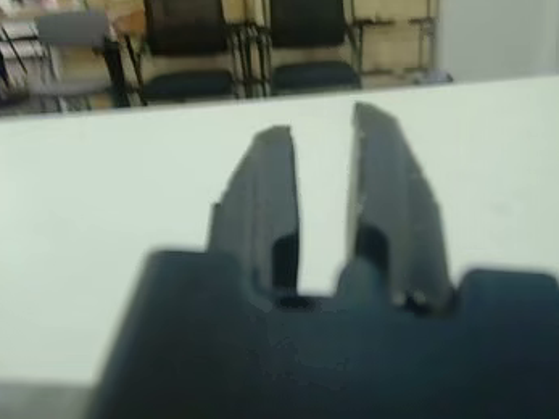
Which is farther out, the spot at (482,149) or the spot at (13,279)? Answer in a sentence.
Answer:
Looking at the spot at (482,149) and the spot at (13,279), the one further back is the spot at (482,149).
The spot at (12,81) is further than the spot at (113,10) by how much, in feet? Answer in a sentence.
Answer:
Relative to the camera, the spot at (12,81) is deeper than the spot at (113,10) by 2.6 ft.
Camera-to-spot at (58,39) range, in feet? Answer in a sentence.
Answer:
Measured from the camera, the spot at (58,39) is 7.5 ft away.
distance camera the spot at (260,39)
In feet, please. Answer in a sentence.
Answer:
The photo places the spot at (260,39) at a depth of 8.3 ft.
